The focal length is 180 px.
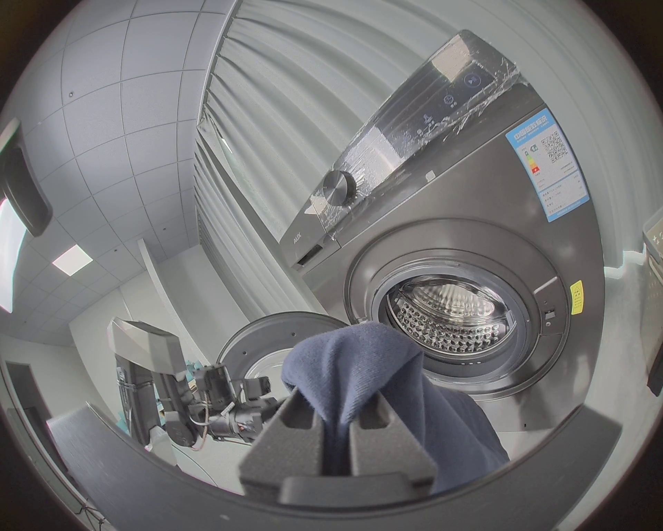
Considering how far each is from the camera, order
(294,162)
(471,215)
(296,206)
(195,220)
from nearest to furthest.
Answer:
(471,215)
(294,162)
(296,206)
(195,220)

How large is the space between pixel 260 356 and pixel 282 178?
112.9cm

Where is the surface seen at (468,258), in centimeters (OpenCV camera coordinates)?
(19.7, -1.0, 22.2)

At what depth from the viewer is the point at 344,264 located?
0.381 meters

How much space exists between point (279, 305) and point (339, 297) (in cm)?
151.3

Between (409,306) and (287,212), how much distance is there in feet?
3.391

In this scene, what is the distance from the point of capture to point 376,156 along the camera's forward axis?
226 mm

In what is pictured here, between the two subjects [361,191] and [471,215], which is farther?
[361,191]

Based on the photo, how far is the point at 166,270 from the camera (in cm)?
300.5

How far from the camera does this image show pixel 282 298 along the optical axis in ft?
5.533

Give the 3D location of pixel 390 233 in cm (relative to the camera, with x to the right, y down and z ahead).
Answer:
(9.5, -5.1, 28.6)

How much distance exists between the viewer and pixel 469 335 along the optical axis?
450 mm

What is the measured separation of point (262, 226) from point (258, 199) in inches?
9.36

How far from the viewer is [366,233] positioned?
304 millimetres

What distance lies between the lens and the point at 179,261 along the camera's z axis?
3.208m

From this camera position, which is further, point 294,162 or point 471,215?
point 294,162

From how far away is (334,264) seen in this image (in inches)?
15.78
